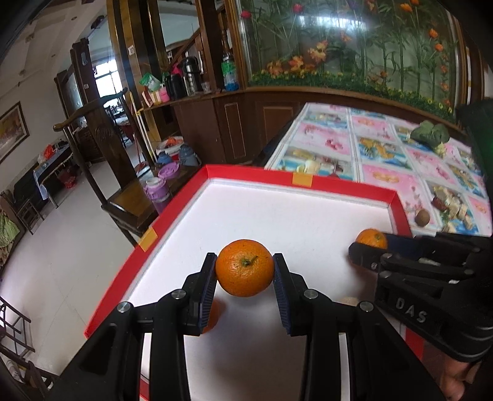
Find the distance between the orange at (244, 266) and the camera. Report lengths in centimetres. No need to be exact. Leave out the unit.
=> 10
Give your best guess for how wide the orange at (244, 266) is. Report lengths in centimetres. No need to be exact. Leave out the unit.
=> 3
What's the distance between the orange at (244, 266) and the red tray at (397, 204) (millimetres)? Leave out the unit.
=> 196
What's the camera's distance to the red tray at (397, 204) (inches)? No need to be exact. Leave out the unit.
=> 7
